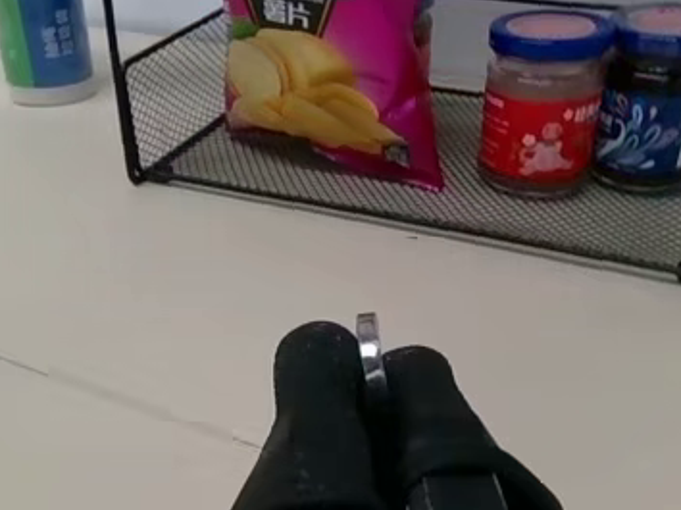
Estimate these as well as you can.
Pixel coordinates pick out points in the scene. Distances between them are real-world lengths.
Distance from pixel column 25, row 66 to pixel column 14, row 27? That's roughly 24 mm.
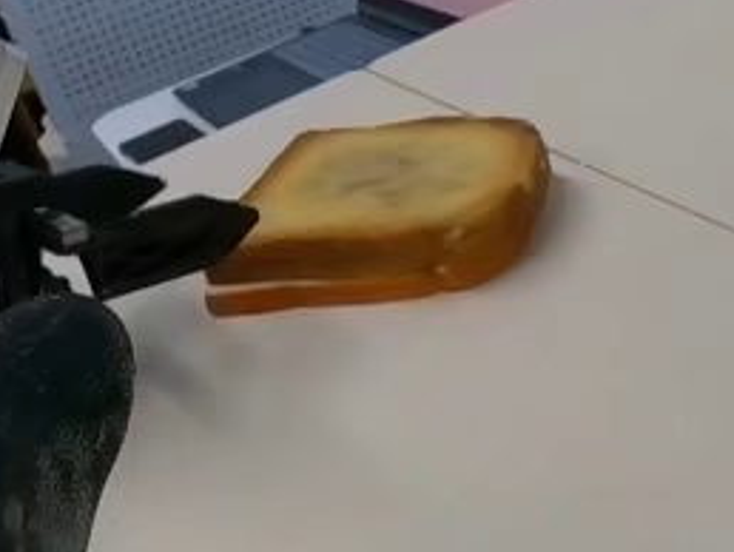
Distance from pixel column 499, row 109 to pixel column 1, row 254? That's roughly 298 mm.
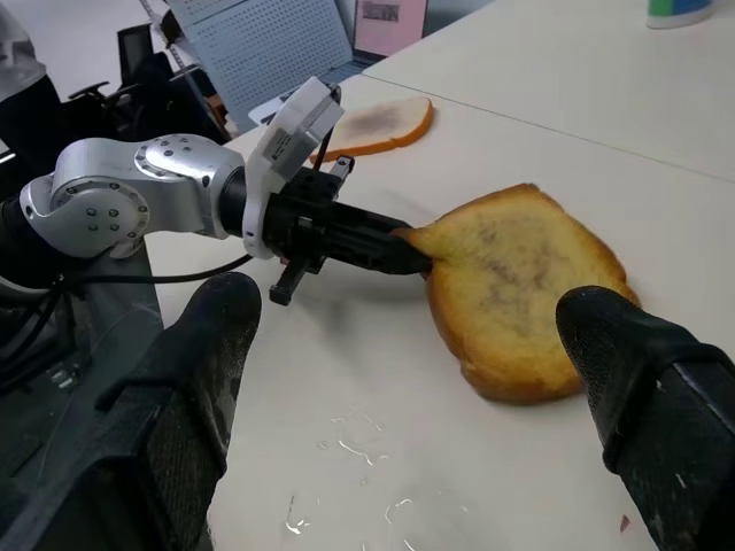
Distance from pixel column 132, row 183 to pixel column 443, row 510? That's roughly 257 mm.
